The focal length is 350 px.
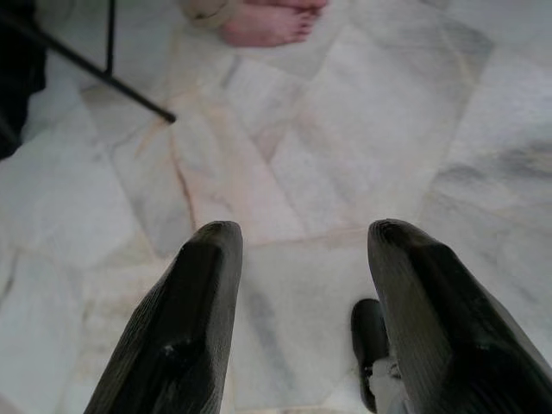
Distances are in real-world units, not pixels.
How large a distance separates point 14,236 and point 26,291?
0.449 feet

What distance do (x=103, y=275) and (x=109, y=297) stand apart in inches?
2.03

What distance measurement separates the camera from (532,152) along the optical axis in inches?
26.11

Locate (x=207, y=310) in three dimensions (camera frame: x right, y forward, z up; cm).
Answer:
(-1.2, 6.1, -1.8)

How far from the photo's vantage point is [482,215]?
0.65m

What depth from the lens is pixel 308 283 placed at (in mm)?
659

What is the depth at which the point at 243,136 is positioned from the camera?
0.77m

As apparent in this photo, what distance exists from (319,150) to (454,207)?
0.28 meters

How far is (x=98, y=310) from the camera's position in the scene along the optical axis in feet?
2.45

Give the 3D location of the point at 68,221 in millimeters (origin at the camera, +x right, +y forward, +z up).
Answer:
(-482, 814, -37)

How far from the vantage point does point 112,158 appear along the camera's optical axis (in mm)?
820

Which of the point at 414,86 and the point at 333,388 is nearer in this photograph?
the point at 333,388

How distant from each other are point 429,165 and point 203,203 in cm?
46.4

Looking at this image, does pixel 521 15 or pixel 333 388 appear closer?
pixel 333 388

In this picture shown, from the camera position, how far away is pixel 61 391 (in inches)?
28.17

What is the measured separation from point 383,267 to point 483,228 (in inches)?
25.65

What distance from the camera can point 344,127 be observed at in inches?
29.08

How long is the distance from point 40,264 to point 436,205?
34.14 inches

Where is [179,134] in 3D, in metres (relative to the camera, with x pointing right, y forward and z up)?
(-0.221, 0.803, 0.160)

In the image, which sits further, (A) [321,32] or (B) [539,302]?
(A) [321,32]

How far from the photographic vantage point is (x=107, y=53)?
2.276ft
